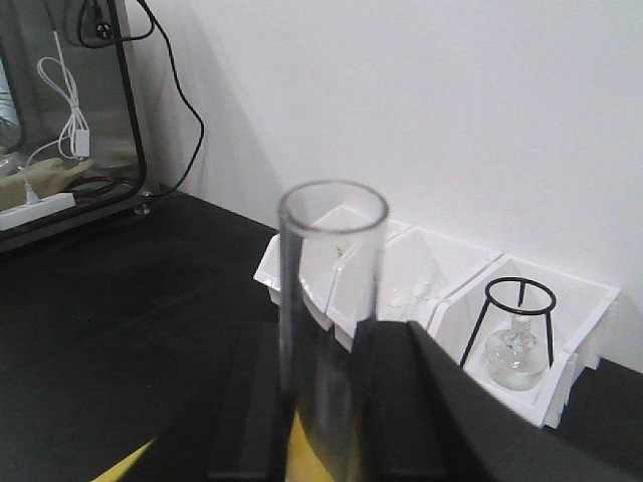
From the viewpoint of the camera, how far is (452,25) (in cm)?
68.4

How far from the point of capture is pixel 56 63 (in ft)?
3.32

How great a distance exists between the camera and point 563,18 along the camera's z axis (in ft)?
1.94

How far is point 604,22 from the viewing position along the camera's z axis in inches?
22.18

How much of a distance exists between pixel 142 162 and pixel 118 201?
107mm

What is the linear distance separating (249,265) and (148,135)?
1.438 feet

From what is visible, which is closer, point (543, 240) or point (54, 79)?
point (543, 240)

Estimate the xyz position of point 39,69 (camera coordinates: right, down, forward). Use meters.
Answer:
(-0.565, -0.313, 1.000)

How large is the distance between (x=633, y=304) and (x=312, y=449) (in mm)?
680

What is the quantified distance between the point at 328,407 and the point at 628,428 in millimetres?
630

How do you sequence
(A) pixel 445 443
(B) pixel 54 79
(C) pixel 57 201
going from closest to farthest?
(A) pixel 445 443 < (B) pixel 54 79 < (C) pixel 57 201

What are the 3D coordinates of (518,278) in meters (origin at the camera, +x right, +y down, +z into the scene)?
(0.257, 0.069, 0.649)

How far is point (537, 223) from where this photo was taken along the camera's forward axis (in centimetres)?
69.6

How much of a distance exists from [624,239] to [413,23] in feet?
1.34

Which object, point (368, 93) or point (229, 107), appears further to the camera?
point (229, 107)

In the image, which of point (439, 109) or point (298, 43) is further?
point (298, 43)

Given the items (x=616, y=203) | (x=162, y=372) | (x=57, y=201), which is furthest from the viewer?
(x=57, y=201)

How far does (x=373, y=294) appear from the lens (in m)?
0.11

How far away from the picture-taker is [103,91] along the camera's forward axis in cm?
107.3

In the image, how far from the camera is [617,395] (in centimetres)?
62.7

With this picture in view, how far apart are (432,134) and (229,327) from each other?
17.24 inches

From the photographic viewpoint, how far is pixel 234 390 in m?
0.09

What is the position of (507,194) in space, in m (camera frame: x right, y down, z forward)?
(0.266, -0.045, 0.711)
